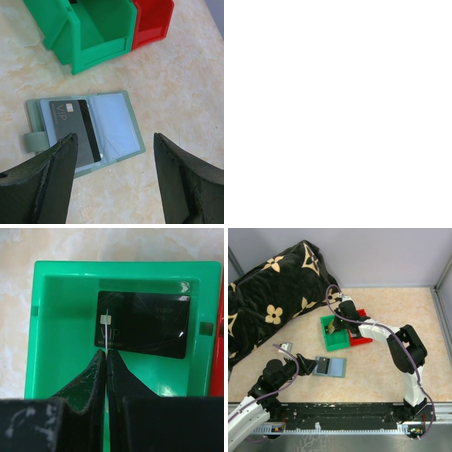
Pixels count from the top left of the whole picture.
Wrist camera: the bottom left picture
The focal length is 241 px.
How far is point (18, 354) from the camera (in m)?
0.274
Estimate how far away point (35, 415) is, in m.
0.032
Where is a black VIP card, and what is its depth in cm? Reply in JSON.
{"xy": [151, 325], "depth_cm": 20.8}
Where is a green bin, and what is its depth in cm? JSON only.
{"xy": [62, 330], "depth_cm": 18.6}
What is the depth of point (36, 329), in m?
0.165
